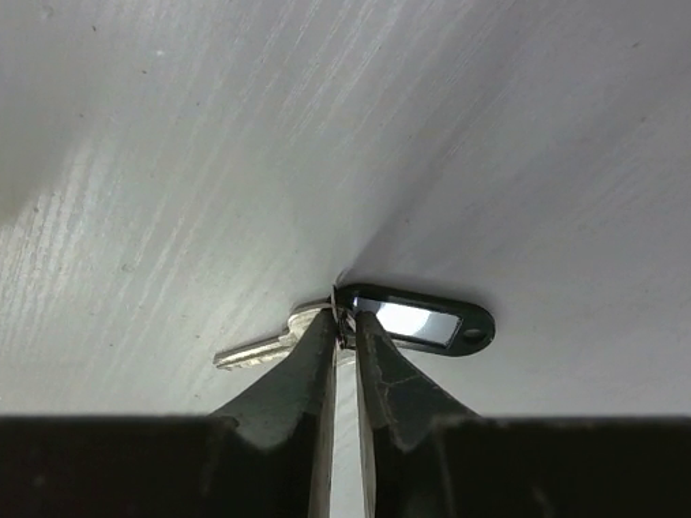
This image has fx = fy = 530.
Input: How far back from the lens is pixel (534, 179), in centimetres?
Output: Looks like 12.3 centimetres.
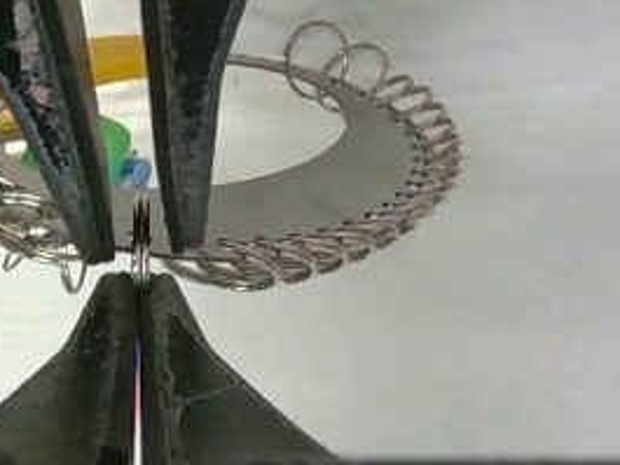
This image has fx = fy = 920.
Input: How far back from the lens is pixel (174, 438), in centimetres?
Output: Looks like 8.2 centimetres.
